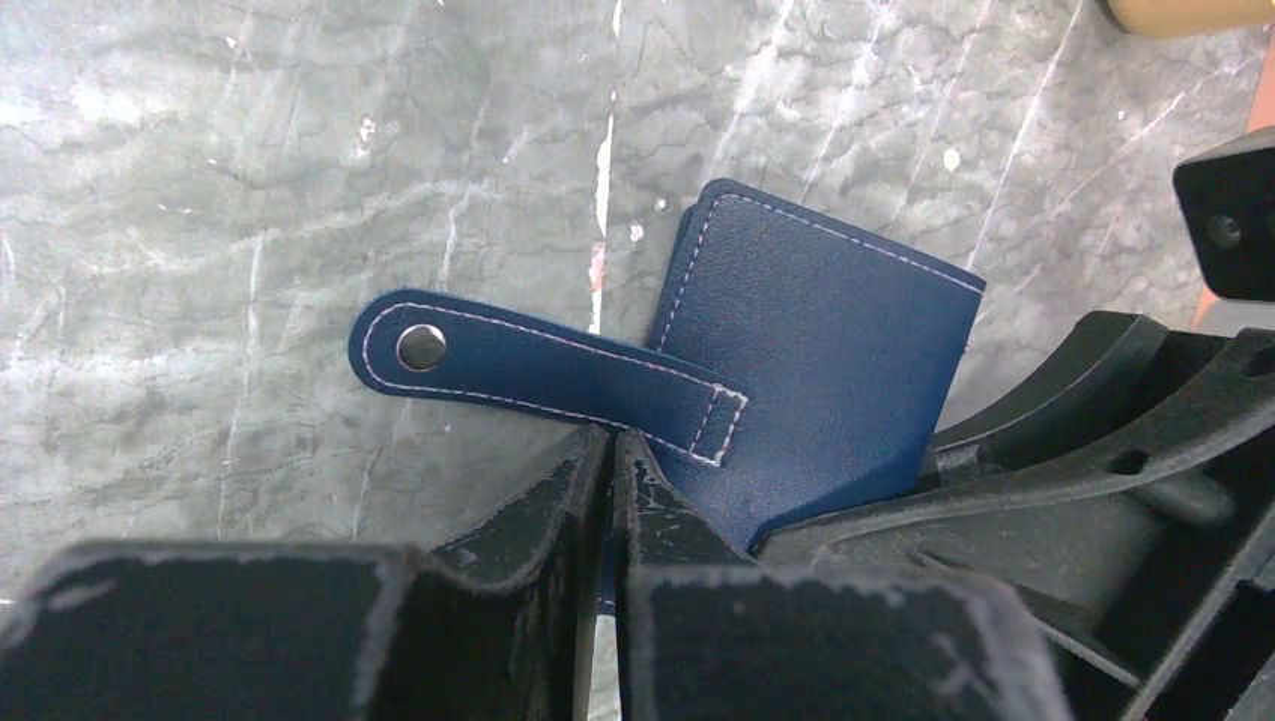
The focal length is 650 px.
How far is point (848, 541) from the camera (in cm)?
14.8
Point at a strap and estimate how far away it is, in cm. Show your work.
Location: (542, 368)
Opposite edges: (354, 330), (743, 416)
Size in the image = √((743 - 354)² + (416 - 330)²) = 398 px
True size ≈ 8.3 cm
Distance = focal length × true size / size in the image = 650 × 8.3 / 398 = 13.6 cm
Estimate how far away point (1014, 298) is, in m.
0.227
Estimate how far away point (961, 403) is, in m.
0.225
